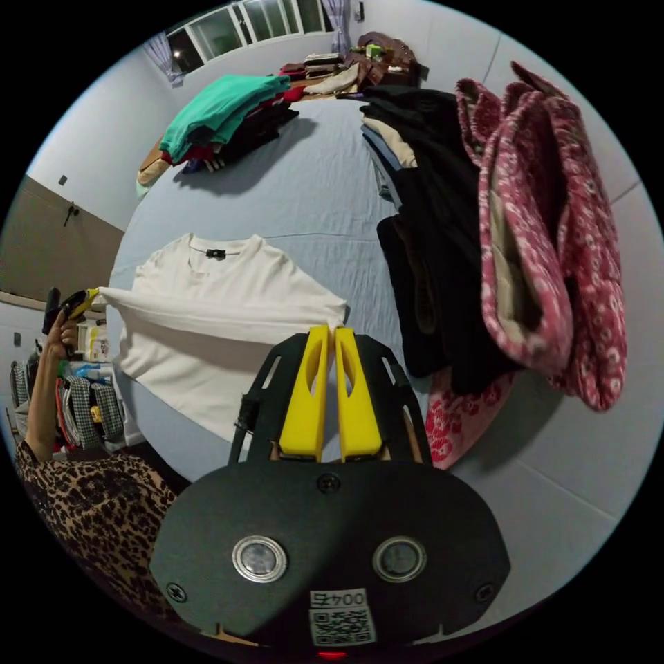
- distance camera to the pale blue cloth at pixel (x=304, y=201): 370 mm
